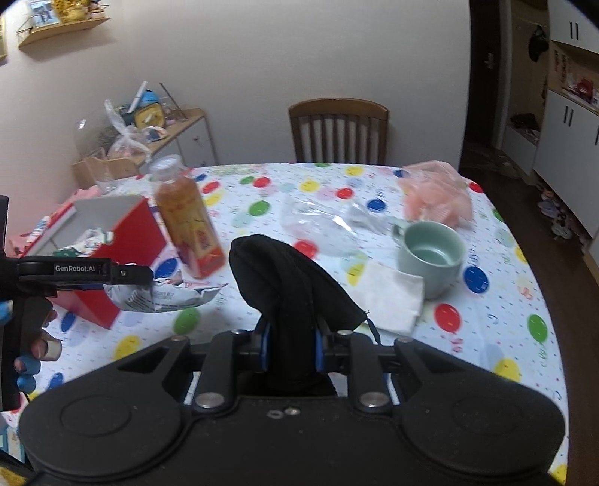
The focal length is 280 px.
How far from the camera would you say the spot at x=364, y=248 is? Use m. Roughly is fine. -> around 0.42 meters
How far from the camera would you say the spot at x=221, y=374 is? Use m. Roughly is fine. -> around 0.07 meters
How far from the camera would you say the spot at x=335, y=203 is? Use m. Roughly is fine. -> around 0.51 meters
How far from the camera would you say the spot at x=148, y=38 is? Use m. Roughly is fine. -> around 0.91 meters
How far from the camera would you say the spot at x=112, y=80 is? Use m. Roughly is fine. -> around 0.90 meters
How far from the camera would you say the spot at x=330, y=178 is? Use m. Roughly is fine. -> around 0.58 meters
